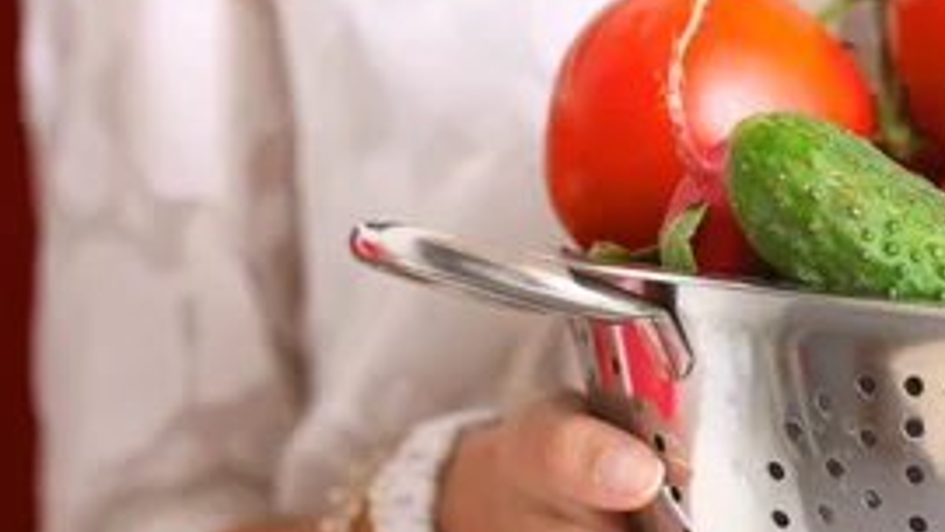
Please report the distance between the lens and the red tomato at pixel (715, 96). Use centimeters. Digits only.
100.0
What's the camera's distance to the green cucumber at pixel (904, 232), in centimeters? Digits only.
90.5
